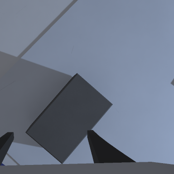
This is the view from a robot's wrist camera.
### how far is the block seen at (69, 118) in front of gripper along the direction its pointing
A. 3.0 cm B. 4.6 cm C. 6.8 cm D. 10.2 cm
C.

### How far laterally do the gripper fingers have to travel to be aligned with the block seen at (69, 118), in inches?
0.6 in to the right

